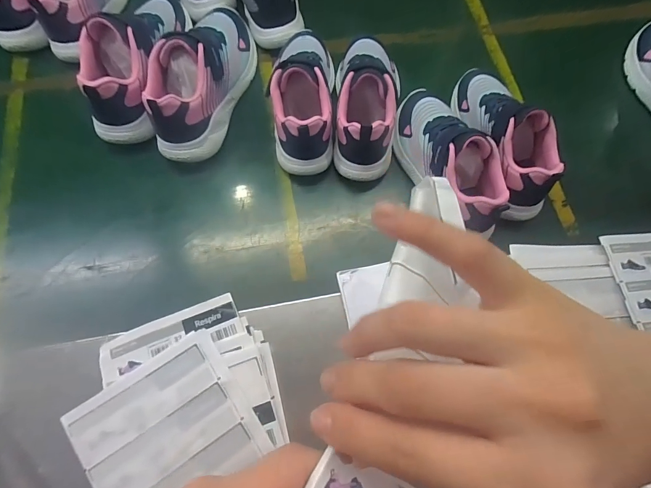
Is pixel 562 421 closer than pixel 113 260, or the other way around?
pixel 562 421

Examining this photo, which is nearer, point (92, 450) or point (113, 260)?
point (92, 450)

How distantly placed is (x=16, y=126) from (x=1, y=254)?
0.184m

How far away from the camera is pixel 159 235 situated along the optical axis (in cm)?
46.2

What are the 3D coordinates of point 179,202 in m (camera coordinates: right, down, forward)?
(-0.185, -0.053, 0.475)

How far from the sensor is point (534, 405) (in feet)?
0.339

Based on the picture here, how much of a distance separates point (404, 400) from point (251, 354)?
0.270 meters

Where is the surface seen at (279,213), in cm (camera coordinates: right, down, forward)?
(-5.8, -3.9, 47.5)

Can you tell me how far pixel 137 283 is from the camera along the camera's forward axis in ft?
1.425

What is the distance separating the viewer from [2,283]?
0.425 metres

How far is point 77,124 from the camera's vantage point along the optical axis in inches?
19.92

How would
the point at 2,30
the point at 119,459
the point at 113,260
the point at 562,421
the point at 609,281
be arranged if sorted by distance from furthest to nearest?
the point at 2,30 > the point at 113,260 > the point at 609,281 > the point at 119,459 > the point at 562,421

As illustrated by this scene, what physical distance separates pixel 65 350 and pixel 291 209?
0.931 feet

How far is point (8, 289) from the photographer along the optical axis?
1.374 ft

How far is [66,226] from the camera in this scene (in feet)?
1.489

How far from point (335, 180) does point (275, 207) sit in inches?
3.41

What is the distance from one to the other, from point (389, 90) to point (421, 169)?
10.0 cm

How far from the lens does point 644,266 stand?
0.394 metres

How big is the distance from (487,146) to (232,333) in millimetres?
338

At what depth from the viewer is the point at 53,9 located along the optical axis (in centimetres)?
48.4

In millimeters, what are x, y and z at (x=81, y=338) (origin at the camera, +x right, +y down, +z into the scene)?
(-254, 99, 392)

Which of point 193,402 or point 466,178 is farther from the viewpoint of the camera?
point 466,178

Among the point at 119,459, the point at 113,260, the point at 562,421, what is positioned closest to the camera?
the point at 562,421
